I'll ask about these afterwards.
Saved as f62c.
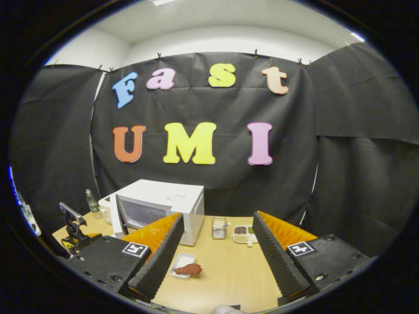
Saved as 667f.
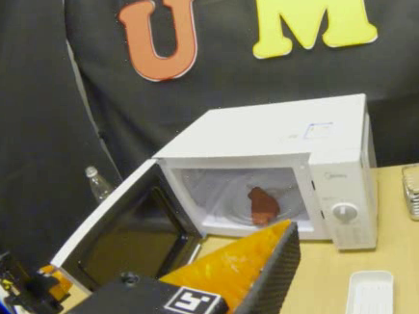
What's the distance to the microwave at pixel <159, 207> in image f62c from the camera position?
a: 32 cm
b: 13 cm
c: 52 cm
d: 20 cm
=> c
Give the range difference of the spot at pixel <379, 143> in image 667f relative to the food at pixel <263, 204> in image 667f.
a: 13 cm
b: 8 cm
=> a
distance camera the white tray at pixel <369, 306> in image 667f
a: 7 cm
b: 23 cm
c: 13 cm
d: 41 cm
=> d
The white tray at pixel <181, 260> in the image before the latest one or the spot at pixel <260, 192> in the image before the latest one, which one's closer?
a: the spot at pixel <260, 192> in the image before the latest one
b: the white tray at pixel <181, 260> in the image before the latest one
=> b
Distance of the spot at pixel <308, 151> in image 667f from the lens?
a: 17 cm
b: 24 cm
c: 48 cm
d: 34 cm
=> c
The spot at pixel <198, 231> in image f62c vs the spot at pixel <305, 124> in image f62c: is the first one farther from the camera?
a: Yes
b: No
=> b
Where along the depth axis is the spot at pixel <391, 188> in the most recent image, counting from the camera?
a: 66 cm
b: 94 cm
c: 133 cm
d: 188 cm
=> a
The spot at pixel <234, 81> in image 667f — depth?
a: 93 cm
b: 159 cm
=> a
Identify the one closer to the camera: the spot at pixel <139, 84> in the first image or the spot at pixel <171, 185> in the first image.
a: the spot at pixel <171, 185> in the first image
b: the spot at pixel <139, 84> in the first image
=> a
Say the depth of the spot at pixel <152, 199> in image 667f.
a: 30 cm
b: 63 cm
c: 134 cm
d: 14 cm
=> b
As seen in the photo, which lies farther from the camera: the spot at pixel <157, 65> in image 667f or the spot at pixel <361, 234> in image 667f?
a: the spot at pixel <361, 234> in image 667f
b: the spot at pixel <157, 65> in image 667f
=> b
